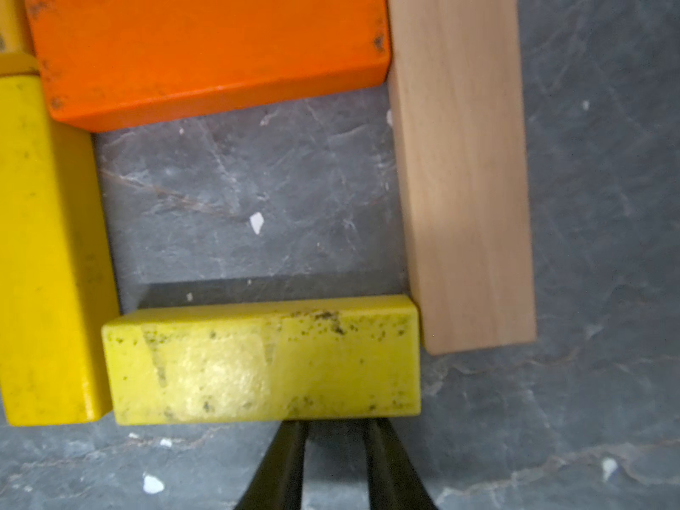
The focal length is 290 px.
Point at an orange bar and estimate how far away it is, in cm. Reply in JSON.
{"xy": [139, 62], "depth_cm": 7.4}
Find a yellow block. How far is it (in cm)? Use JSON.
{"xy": [23, 163], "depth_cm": 7.8}
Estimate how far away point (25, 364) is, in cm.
8.5
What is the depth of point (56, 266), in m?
0.081
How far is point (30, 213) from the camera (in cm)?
7.9
